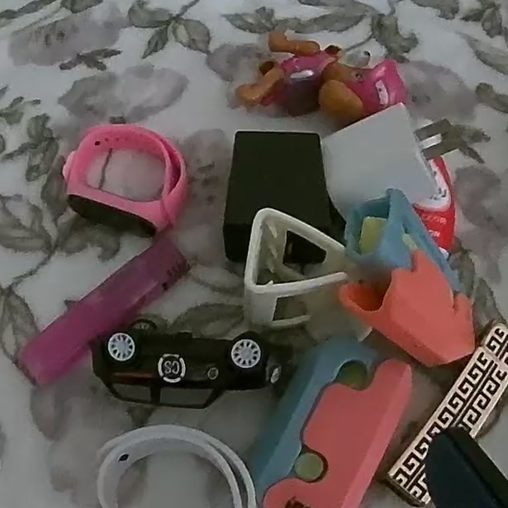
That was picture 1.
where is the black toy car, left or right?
left
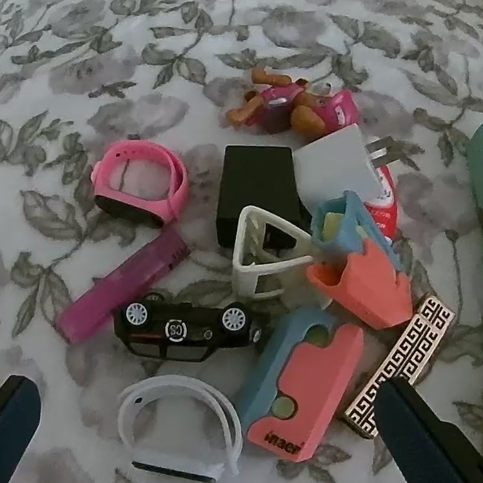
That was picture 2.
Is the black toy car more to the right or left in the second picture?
left
